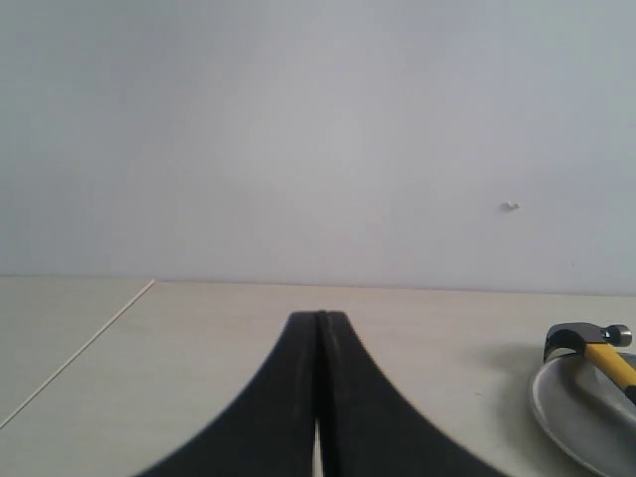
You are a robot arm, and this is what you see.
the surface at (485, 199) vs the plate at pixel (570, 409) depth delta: 7 inches
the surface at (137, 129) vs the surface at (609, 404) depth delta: 8 inches
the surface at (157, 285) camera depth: 29 inches
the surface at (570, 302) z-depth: 25 inches
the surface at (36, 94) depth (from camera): 26 inches
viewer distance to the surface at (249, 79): 24 inches
